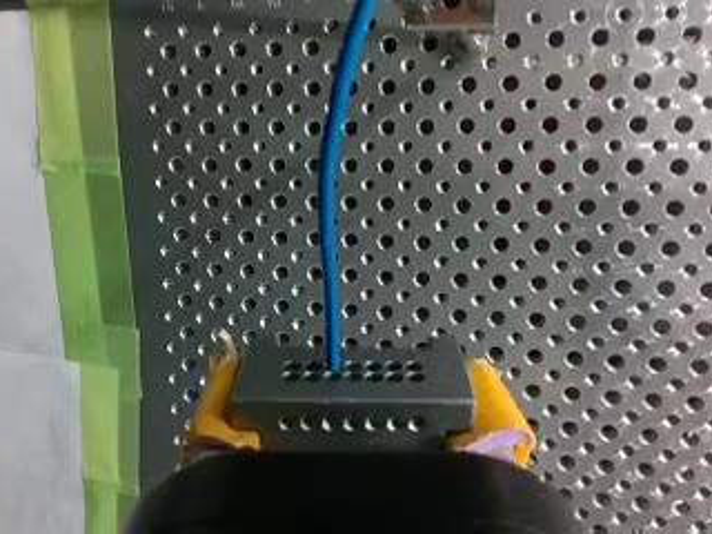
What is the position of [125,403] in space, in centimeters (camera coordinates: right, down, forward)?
(-14.5, 8.6, 41.7)

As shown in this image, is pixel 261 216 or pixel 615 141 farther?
pixel 261 216

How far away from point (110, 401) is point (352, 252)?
0.19 m

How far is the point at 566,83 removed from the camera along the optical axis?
328 millimetres

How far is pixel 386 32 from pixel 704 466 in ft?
0.91

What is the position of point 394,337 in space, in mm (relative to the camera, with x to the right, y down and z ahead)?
(22, 39, 372)

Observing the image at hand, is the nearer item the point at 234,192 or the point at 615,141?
the point at 615,141

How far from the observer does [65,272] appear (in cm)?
40.6

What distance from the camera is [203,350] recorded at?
40.0 cm

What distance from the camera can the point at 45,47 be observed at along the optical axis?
379 mm

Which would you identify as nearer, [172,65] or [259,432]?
[259,432]

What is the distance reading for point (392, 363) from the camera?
0.386ft

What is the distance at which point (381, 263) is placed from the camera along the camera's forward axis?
0.36 metres

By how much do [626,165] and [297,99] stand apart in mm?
169

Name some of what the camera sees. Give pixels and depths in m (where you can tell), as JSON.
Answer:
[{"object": "grey connector", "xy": [352, 388], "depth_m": 0.111}, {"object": "blue cable", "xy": [330, 243]}]

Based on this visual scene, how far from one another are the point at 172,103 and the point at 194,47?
0.03m

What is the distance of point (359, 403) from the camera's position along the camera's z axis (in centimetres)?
10.8

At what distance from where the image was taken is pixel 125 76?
1.222 ft
